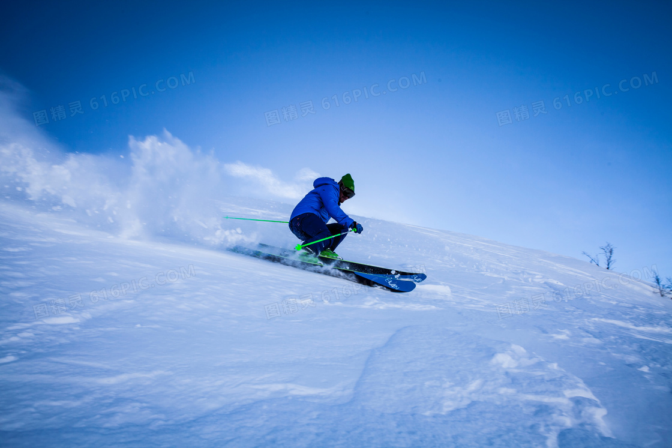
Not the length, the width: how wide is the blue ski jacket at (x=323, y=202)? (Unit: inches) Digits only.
19.5
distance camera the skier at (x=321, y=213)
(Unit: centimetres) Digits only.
278.7
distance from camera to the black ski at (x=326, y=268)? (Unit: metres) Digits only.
2.618
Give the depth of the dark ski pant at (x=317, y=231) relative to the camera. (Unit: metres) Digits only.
2.672
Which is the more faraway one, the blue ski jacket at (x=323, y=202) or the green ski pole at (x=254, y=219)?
green ski pole
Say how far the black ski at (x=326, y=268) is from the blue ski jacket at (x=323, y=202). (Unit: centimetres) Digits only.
57.9
